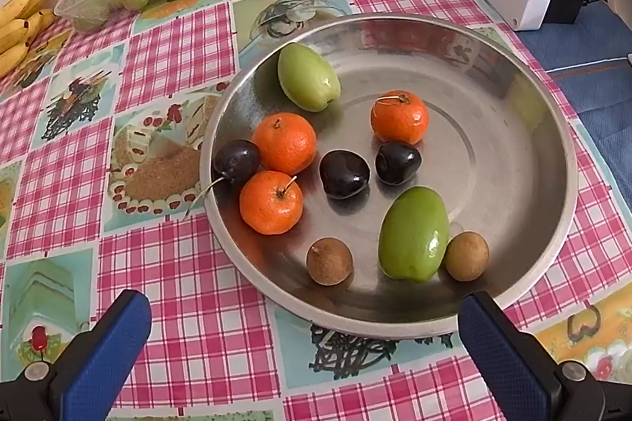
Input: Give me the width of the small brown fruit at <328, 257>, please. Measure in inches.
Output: 0.9 in
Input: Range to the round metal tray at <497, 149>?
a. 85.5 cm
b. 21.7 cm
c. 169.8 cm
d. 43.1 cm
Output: b
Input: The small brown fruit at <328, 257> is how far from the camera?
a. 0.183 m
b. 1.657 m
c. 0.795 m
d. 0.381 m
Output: a
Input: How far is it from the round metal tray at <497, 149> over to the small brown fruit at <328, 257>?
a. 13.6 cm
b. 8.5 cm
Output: a
